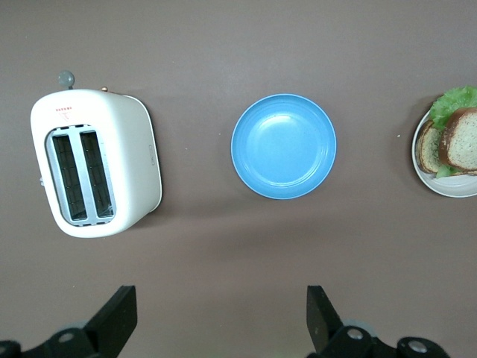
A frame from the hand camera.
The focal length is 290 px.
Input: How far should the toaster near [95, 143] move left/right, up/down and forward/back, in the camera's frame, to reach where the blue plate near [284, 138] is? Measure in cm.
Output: Right: 30.5cm, up: 2.6cm, forward: 12.3cm.
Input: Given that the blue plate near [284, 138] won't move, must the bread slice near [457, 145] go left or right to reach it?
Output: Left.
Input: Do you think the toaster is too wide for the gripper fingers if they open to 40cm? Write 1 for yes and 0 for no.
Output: 0
